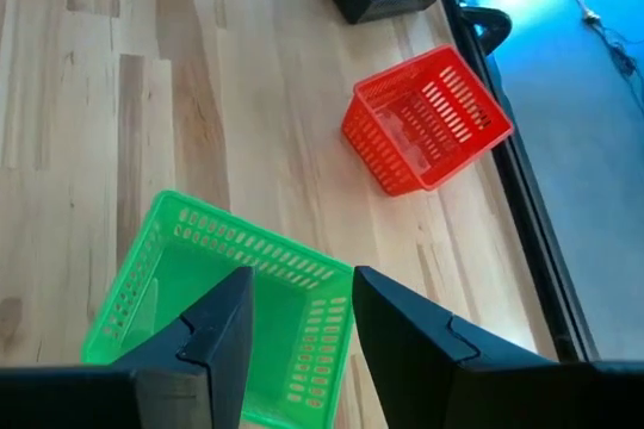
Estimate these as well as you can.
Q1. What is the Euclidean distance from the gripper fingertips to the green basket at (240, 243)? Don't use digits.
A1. Seventeen centimetres.

